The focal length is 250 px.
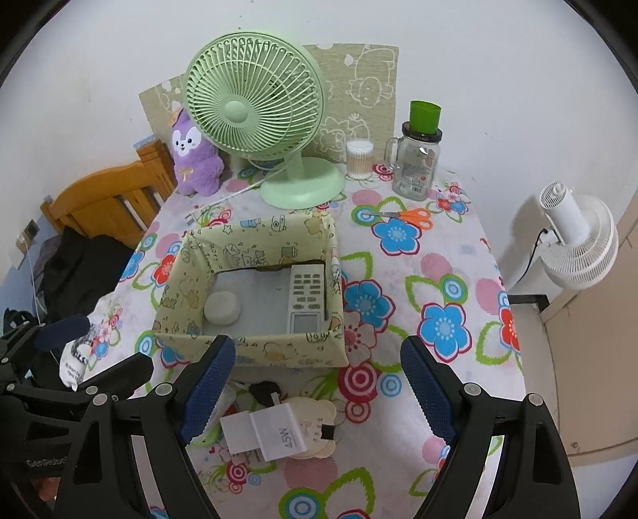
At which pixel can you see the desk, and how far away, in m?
(447,256), 0.352 m

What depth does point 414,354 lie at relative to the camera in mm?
98

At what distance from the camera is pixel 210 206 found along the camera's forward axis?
477mm

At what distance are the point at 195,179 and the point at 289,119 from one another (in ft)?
1.002

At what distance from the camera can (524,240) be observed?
0.635 m

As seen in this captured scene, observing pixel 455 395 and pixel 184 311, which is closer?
pixel 455 395

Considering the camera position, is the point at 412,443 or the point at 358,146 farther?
the point at 358,146

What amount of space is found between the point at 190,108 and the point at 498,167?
2.259 ft

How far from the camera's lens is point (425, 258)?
35.2cm

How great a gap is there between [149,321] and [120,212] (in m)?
0.623

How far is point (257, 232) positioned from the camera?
29.5 cm

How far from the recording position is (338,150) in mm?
512

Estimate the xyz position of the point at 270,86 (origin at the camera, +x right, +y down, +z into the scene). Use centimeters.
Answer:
(-5.5, -21.8, 22.2)

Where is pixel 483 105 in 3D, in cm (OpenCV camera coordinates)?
(36.2, -36.6, 34.8)

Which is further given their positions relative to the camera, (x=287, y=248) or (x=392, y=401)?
(x=287, y=248)

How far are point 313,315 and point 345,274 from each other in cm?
9.0

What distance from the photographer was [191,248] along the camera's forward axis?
0.296 metres

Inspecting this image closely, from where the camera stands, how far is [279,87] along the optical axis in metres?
0.225
